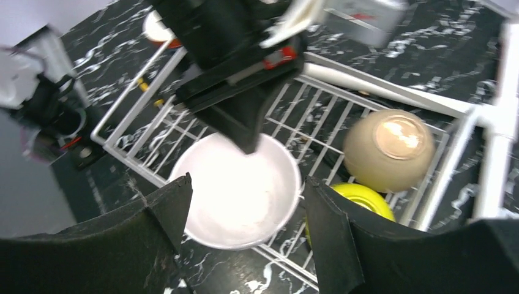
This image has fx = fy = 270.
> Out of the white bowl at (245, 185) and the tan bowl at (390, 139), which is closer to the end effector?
The white bowl.
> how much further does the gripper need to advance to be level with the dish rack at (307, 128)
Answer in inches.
About 9.3 inches.
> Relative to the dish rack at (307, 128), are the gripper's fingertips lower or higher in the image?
Lower.
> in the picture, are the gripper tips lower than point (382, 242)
No.
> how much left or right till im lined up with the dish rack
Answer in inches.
3.6 inches right.
